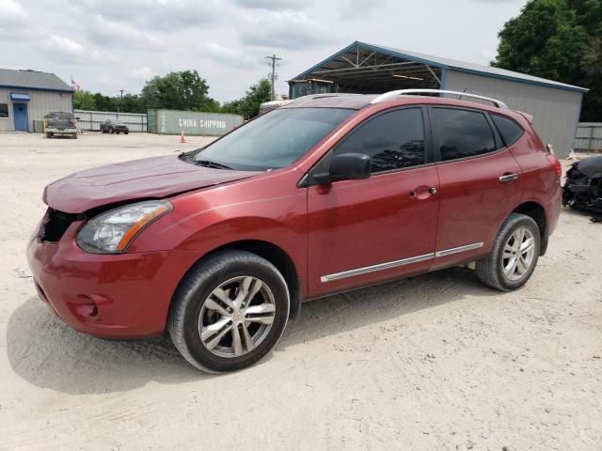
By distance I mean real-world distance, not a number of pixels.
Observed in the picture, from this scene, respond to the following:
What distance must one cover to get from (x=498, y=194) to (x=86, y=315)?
10.9 feet

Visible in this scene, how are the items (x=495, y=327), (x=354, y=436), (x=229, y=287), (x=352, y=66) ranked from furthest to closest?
(x=352, y=66), (x=495, y=327), (x=229, y=287), (x=354, y=436)

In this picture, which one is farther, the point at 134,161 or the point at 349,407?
the point at 134,161

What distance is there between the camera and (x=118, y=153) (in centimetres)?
1933

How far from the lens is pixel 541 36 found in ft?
135

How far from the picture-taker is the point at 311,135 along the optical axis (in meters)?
3.50

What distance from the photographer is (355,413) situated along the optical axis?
2.69 metres

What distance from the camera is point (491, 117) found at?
14.6ft

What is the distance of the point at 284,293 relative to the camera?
10.3 ft

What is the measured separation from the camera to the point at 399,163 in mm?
3691

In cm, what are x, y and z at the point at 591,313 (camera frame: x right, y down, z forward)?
(247, 75, 420)

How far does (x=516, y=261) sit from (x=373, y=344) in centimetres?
192

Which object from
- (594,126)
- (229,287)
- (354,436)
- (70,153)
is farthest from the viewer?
(594,126)

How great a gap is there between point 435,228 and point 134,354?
237cm

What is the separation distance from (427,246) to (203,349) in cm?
191

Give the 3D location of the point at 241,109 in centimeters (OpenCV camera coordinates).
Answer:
(-824, -1603, 6788)

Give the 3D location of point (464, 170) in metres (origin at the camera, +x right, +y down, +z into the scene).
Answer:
(1.33, -0.45, 4.00)

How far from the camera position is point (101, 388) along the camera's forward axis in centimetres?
287

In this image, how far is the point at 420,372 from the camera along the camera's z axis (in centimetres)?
314

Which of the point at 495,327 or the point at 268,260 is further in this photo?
the point at 495,327

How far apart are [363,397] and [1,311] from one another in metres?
2.90

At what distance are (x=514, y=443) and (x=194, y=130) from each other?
156ft

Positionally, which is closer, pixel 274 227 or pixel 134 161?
pixel 274 227
